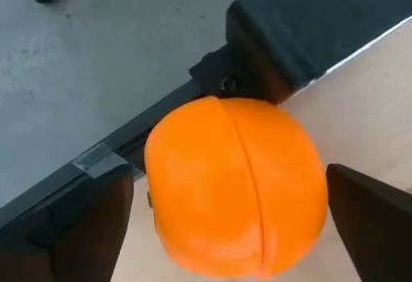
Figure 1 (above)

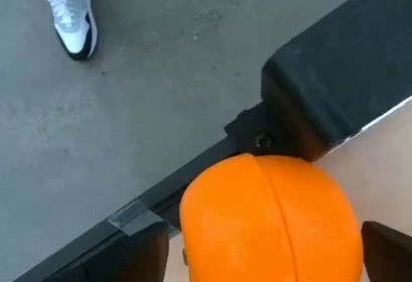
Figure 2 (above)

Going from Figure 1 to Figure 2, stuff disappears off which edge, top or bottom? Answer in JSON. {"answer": "bottom"}
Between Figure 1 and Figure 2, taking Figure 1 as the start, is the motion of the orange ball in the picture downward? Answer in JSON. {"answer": "yes"}
